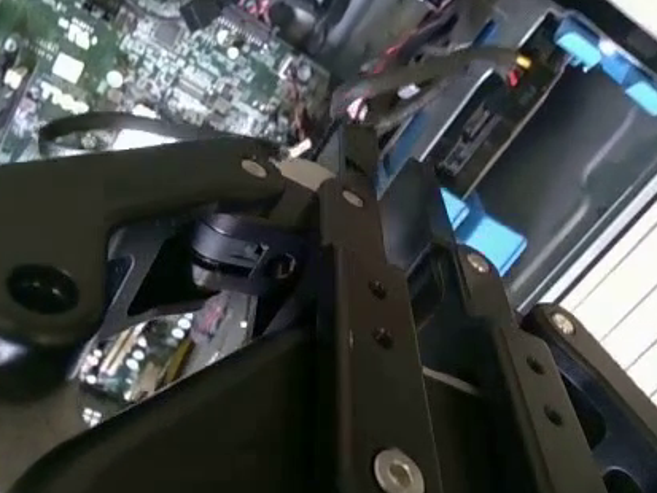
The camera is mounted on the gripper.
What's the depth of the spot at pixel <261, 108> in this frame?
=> Approx. 13.8 in.
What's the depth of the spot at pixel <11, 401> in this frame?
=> Approx. 2.7 in.
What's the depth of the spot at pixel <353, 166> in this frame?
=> Approx. 5.3 in.
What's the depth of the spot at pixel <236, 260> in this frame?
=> Approx. 4.1 in.
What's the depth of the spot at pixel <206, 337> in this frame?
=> Approx. 13.4 in.
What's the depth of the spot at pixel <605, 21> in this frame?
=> Approx. 7.9 in.
